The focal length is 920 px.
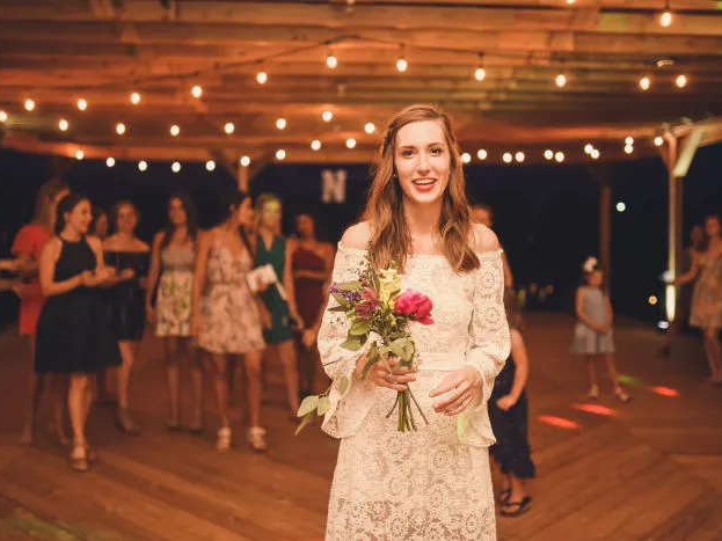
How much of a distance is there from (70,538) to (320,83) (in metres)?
5.66

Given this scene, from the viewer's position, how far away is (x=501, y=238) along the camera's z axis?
71.0 feet

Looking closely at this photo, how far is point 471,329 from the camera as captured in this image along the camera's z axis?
2192mm

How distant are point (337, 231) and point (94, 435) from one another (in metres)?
16.3

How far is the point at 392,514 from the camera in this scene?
210cm

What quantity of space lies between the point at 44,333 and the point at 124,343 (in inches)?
46.9

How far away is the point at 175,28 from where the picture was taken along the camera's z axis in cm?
679

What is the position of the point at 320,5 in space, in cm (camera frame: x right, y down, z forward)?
(-28, -184, 639)

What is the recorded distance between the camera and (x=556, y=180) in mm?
25562

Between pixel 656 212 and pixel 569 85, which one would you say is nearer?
pixel 569 85

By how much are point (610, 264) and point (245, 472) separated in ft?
40.6

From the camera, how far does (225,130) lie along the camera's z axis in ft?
38.1

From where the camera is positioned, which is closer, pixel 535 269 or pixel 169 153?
pixel 169 153

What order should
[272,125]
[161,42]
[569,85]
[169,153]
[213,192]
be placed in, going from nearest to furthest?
[161,42] → [569,85] → [272,125] → [169,153] → [213,192]

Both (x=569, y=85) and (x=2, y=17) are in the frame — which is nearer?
(x=2, y=17)

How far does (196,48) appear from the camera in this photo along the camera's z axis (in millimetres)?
7348

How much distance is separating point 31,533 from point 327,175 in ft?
52.8

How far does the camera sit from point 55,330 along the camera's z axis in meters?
5.31

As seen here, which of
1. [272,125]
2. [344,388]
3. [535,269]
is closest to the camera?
[344,388]

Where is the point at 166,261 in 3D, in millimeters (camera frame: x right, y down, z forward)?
(-1327, -63, 6313)

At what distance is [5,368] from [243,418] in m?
3.56

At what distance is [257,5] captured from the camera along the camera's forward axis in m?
6.32

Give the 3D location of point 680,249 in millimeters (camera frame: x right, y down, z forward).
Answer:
(4165, -272, 11982)
